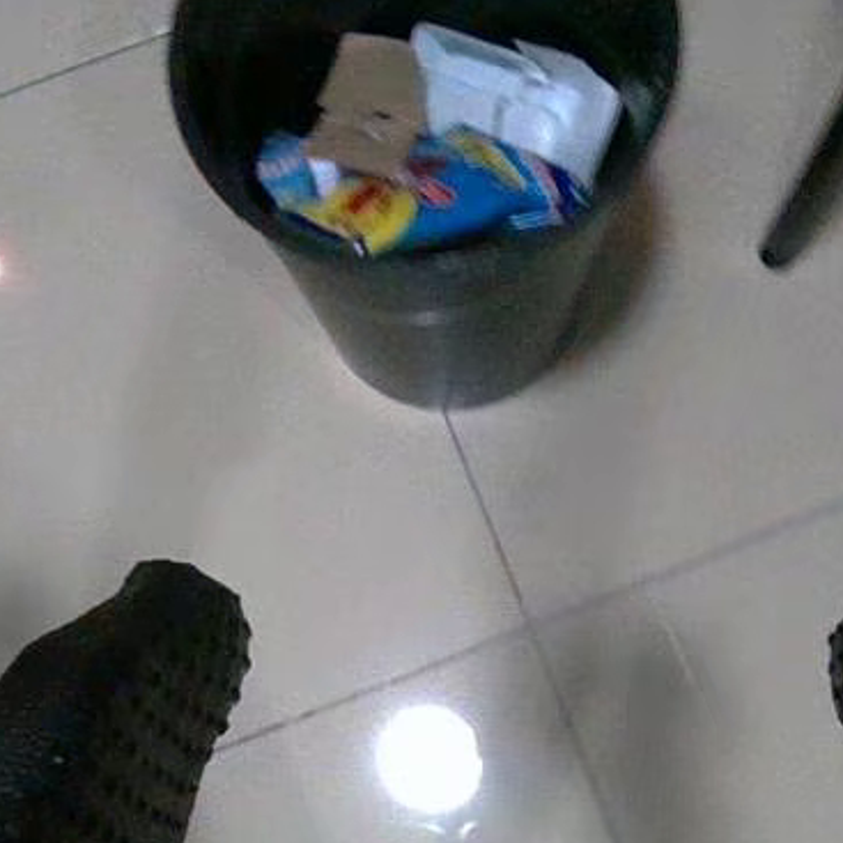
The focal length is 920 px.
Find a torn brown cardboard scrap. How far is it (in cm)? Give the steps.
Pixel: (373, 97)
Opposite edges: (322, 90), (424, 117)
Span in the image = sqrt((424 - 322)**2 + (117 - 90)**2) = 106 px
Real span ~ 6.1 cm
Distance from the camera = focal length * real span / span in the image = 920 * 6.1 / 106 = 52.9 cm
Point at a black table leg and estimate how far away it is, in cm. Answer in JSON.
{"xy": [821, 189], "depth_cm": 60.5}
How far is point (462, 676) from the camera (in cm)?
66.1
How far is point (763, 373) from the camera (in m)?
0.690
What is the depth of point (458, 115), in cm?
56.1
